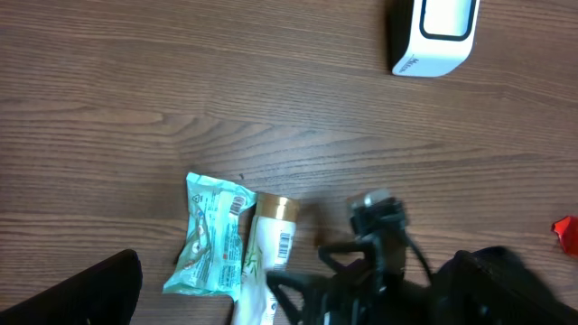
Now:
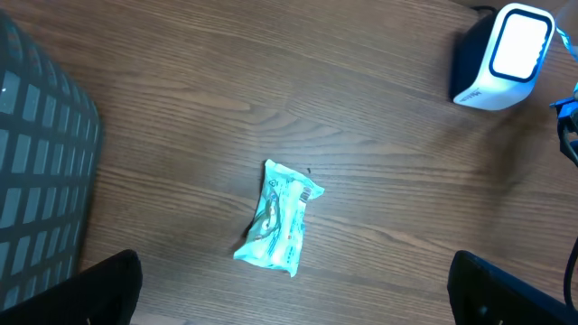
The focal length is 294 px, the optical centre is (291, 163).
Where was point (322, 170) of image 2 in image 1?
[257, 173]
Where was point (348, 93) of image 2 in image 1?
[273, 83]
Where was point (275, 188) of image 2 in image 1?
[199, 204]
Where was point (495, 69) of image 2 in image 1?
[427, 31]
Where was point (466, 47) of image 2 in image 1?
[396, 12]
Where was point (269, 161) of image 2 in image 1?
[191, 174]
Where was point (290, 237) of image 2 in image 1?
[225, 256]
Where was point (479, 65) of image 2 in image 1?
[409, 29]
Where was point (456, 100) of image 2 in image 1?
[395, 72]
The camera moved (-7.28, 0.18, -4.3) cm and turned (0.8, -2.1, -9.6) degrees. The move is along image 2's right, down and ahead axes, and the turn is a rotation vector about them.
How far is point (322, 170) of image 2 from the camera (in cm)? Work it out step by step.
In image 1: (257, 173)
Lens distortion: small
Without the rotation = (257, 173) rotated by (-0.8, 2.1, 9.6) degrees = (266, 172)
Parallax in x = 266 - 322 = -56 px
Pixels from centre = 266 - 291 = -25 px
Depth = (focal length · move right - pixels from centre · move ahead) / parallax = (294 · (-7.28) - (-25) · (-4.3)) / (-56) = (-2140.32 - 107.5) / (-56) = -2247.82 / (-56) = 40.1 cm
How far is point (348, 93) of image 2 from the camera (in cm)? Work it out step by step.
In image 1: (273, 83)
Lens distortion: small
Without the rotation = (273, 83) rotated by (-0.8, 2.1, 9.6) degrees = (297, 86)
Parallax in x = 297 - 348 = -51 px
Pixels from centre = 297 - 291 = 6 px
Depth = (focal length · move right - pixels from centre · move ahead) / parallax = (294 · (-7.28) - 6 · (-4.3)) / (-51) = (-2140.32 - (-25.8)) / (-51) = -2114.52 / (-51) = 41.5 cm
